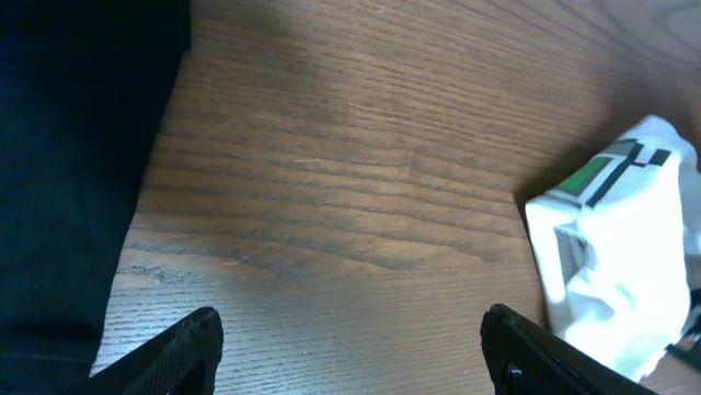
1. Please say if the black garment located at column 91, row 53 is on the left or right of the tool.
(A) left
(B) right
(A)
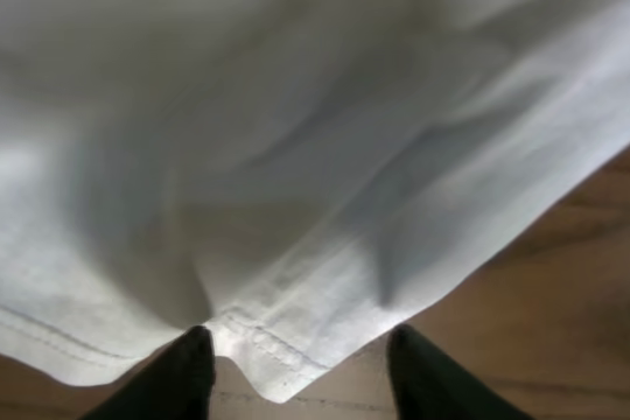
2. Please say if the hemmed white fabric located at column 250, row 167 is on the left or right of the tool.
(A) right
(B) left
(B)
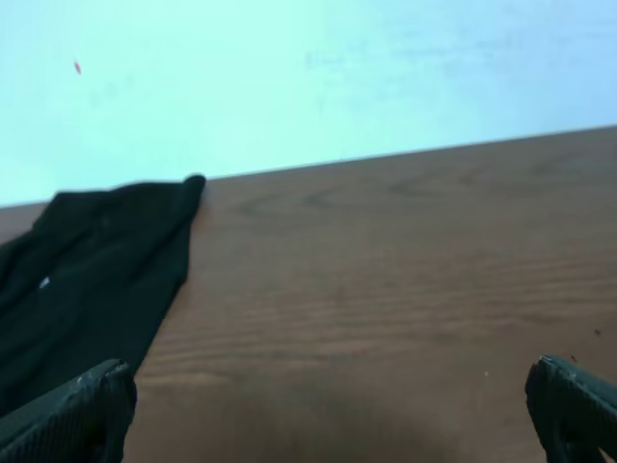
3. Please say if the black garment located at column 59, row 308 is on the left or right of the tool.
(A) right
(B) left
(B)
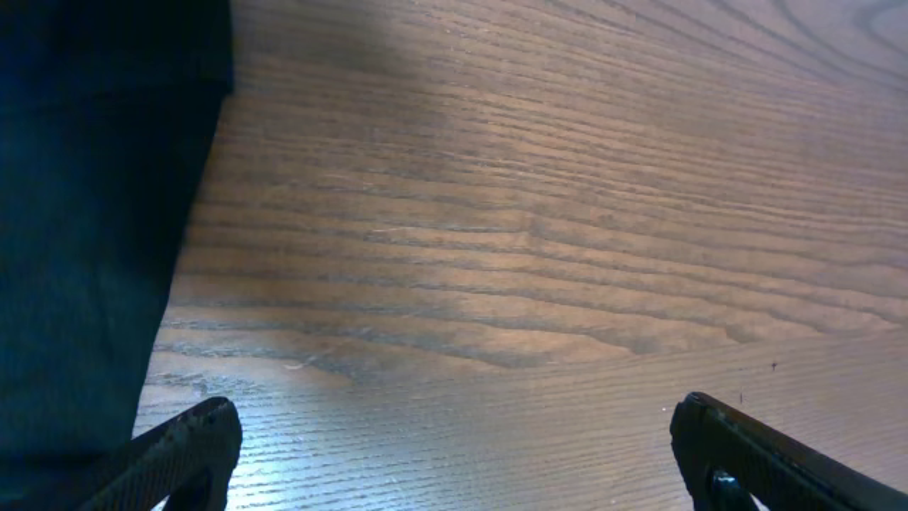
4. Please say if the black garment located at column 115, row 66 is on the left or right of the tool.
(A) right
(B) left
(B)
